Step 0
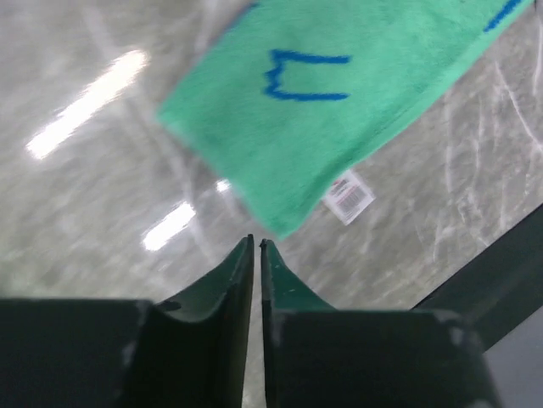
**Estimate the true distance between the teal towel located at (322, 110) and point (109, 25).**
around 5.2 in

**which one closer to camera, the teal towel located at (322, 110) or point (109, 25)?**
point (109, 25)

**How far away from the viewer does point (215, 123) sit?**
around 7.9 in

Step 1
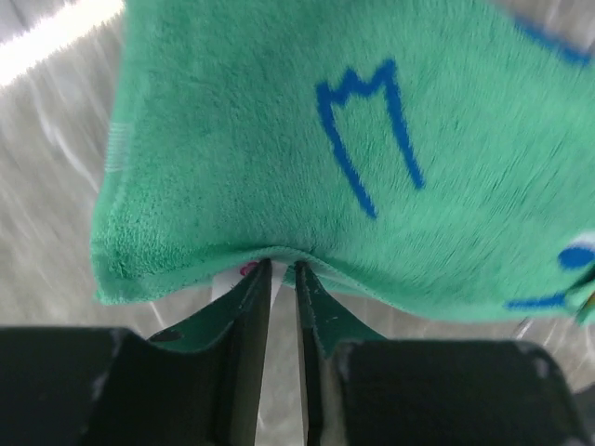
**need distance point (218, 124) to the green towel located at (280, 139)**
around 0.8 in

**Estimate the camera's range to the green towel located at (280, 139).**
around 4.8 in

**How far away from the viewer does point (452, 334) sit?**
around 8.5 in

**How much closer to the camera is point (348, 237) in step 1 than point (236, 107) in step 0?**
2.1 in

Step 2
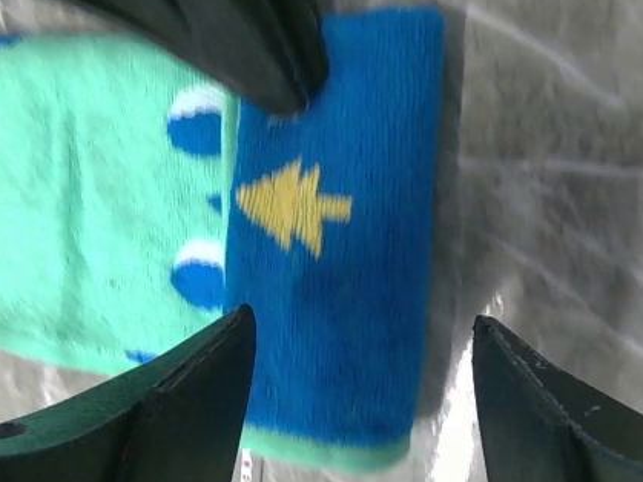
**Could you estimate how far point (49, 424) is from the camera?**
around 3.2 in

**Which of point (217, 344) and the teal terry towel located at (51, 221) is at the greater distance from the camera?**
the teal terry towel located at (51, 221)

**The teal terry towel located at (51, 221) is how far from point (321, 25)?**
around 5.6 in

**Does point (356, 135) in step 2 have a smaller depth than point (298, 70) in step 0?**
yes

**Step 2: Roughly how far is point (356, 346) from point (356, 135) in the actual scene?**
around 2.3 in

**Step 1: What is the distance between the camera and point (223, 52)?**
around 4.1 in

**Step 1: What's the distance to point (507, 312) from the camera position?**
around 8.1 in

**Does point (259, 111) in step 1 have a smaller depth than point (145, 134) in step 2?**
yes

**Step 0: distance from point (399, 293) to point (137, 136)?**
around 10.0 in

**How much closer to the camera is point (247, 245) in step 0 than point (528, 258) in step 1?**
2.1 in

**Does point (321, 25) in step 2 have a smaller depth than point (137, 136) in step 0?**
yes

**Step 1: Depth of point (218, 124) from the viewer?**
around 4.5 in

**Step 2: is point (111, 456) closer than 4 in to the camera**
yes

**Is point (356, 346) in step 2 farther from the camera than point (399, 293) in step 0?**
no

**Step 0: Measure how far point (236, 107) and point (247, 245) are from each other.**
around 4.1 in

